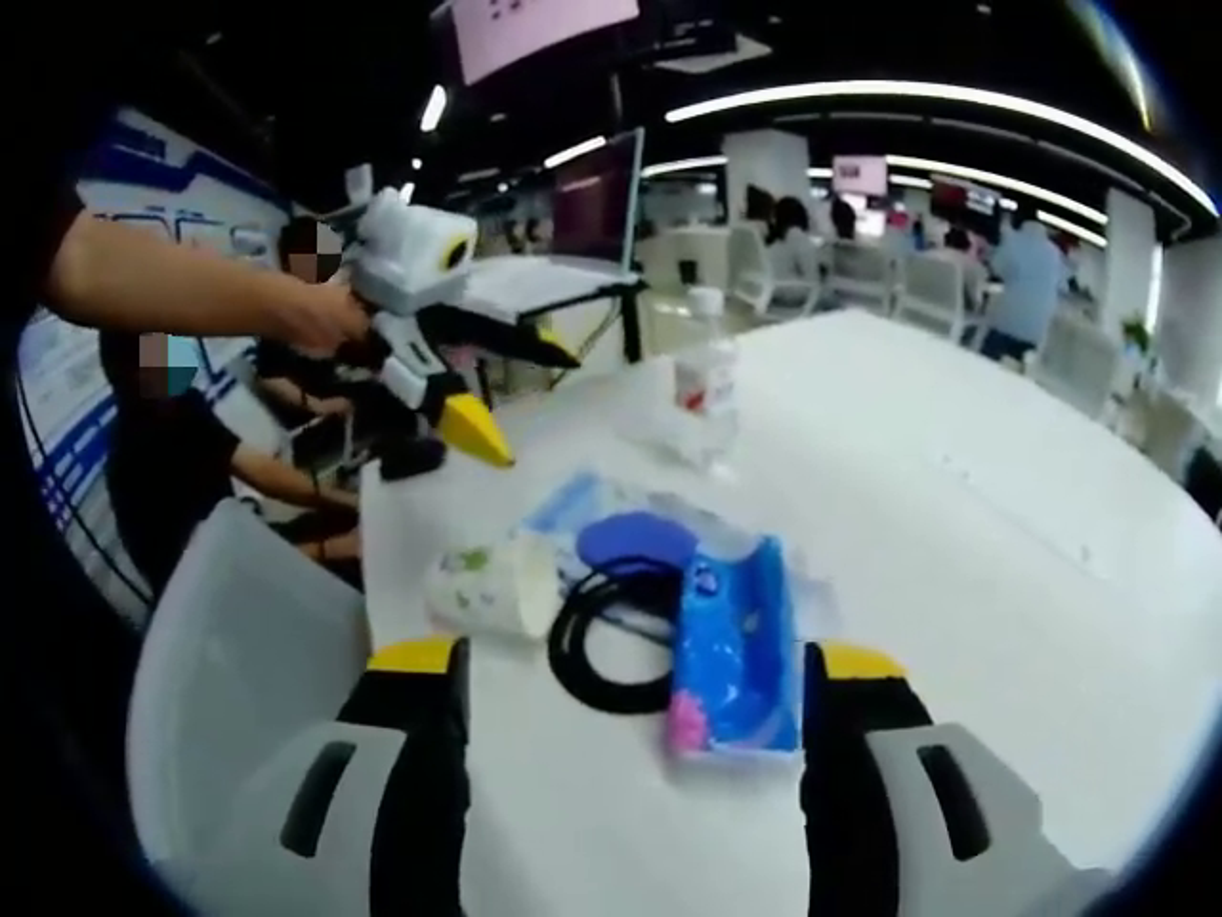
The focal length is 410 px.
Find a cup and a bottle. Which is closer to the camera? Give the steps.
Cup: at (487, 587), depth ~ 24.1 cm
Bottle: at (709, 392), depth ~ 36.3 cm
Compare the depths: 24.1 < 36.3
Answer: cup
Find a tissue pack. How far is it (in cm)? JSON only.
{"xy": [736, 640], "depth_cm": 21.7}
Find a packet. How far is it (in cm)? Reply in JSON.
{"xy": [621, 537], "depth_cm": 33.1}
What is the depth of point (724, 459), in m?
0.426
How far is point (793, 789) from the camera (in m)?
0.160
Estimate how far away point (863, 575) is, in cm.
27.9
